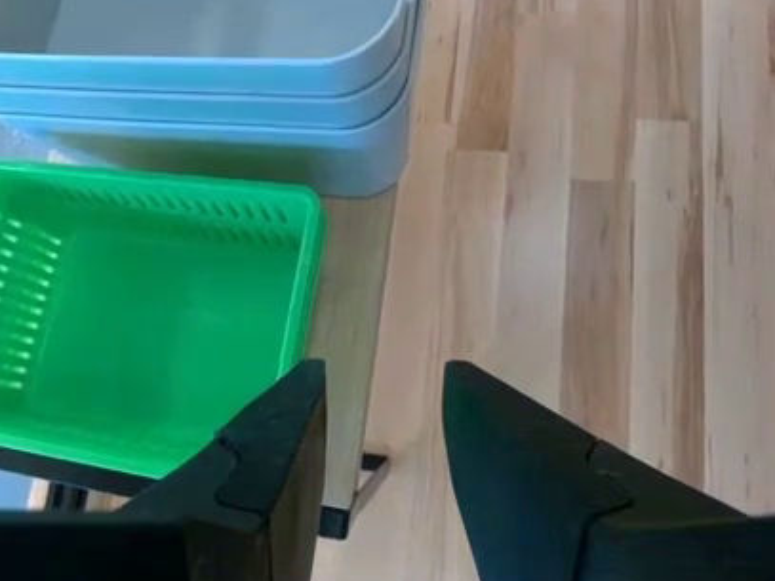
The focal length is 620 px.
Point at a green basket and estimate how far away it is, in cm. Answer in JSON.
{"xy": [120, 319], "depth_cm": 30.4}
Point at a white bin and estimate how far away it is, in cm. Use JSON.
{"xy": [261, 14], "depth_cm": 29.3}
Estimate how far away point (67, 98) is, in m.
0.23
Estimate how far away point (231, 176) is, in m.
0.29
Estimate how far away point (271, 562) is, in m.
0.06
